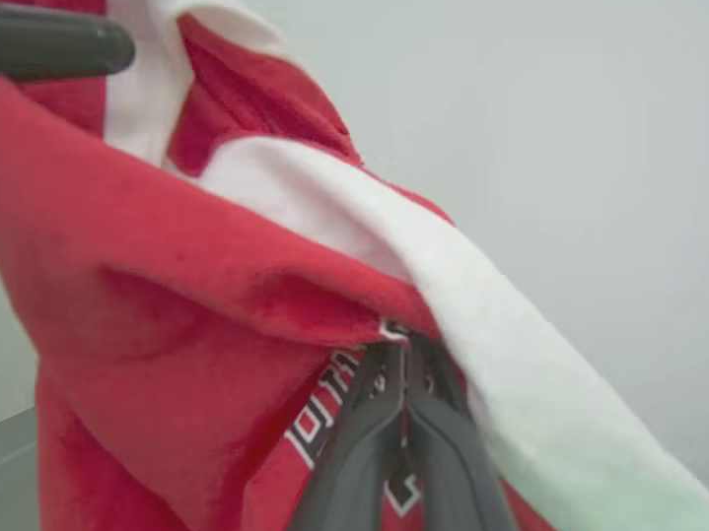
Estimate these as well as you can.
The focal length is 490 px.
> More than 0.44 meters between the camera and the spot at pixel 667,362? Reply YES or NO.
YES.
> does the camera sit more than 2 meters from the spot at pixel 524,217
Reply YES or NO.
NO.
> I'd like the distance from the camera to the spot at pixel 606,209. Round it.
The depth is 0.59 meters.
